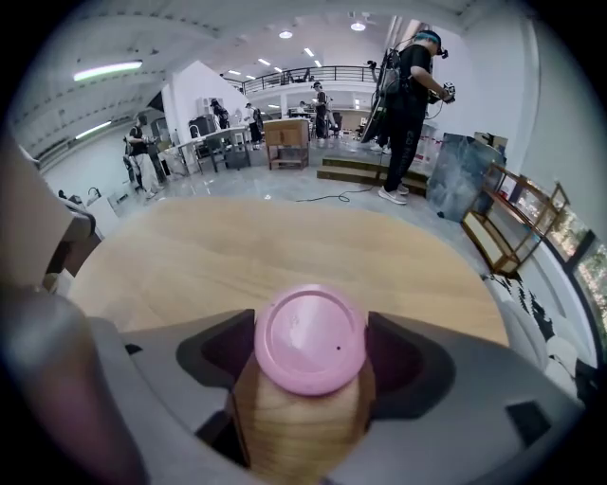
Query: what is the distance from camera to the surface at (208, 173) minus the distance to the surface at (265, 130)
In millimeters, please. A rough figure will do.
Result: Seen from the camera, the surface at (208, 173) lies further off than the surface at (265, 130) by about 726 millimeters.
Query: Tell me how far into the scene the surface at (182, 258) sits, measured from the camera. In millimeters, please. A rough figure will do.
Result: From the lens, the surface at (182, 258) is about 179 millimeters away.
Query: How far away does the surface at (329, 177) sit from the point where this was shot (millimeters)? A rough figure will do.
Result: In this image, the depth of the surface at (329, 177) is roughly 1701 millimeters.
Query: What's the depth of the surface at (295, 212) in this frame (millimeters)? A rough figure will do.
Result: The scene depth at the surface at (295, 212) is 247 millimeters.
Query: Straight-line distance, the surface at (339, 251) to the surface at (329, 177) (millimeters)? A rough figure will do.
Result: The real-world distance between the surface at (339, 251) and the surface at (329, 177) is approximately 1759 millimeters.
